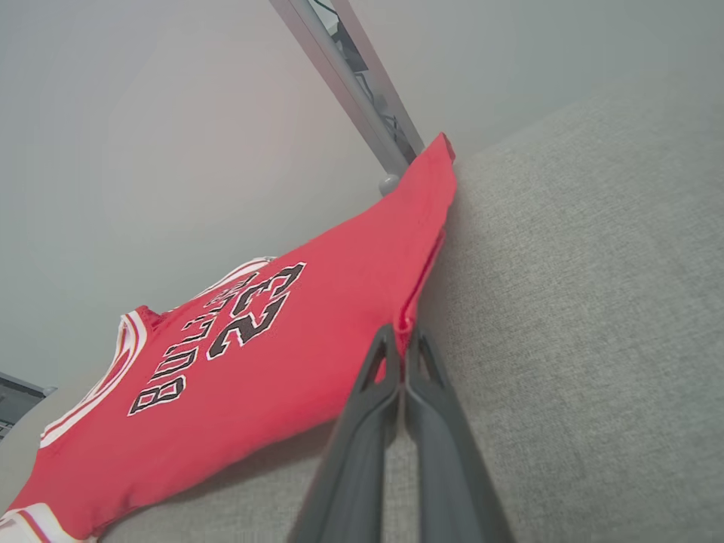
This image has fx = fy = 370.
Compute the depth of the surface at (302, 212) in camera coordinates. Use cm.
60.8
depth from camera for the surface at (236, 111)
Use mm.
497
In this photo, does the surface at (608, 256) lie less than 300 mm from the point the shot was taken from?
Yes
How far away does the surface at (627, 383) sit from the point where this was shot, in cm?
12.2
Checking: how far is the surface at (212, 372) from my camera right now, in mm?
250
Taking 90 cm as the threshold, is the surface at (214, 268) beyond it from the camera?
No
